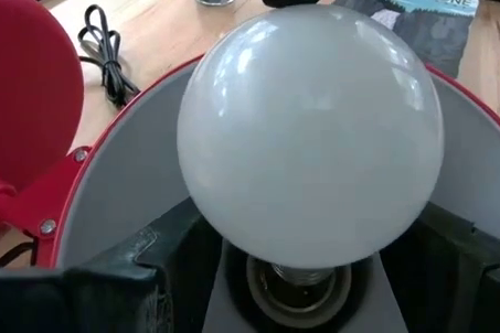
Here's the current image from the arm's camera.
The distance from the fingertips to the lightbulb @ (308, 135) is 0.05 meters.
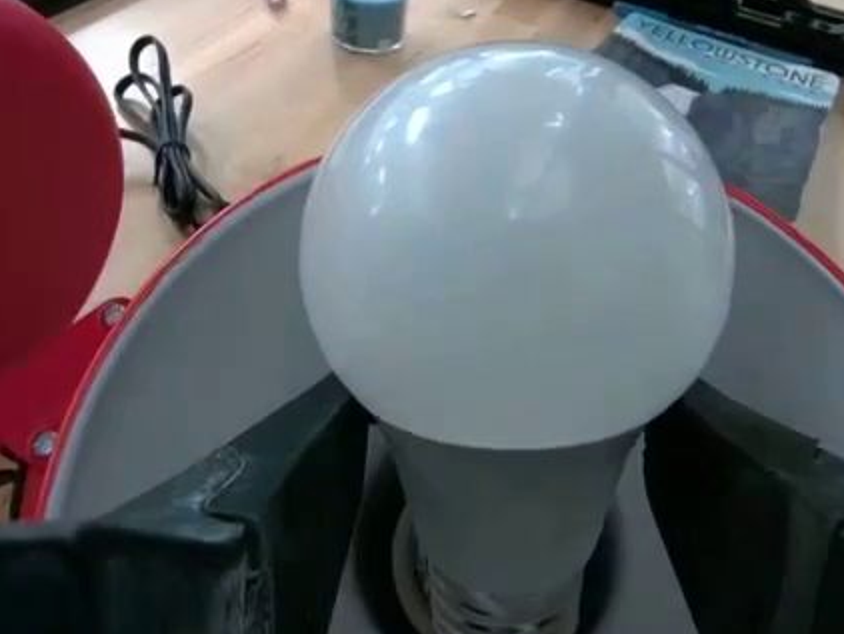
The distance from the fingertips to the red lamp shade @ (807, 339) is 0.06 meters.
